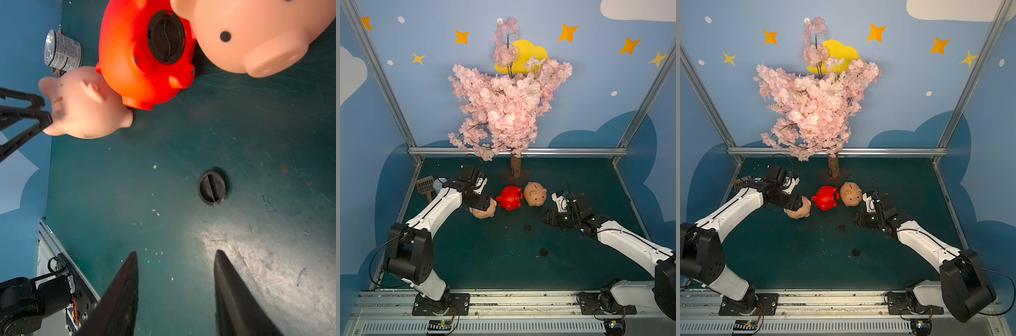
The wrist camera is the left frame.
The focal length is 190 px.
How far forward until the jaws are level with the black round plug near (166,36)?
0.159 m
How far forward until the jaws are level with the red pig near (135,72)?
0.146 m
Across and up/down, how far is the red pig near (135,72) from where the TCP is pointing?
0.038 m left / 0.075 m up
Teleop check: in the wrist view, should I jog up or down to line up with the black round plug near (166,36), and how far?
0.106 m up
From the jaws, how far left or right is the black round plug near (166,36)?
0.007 m left
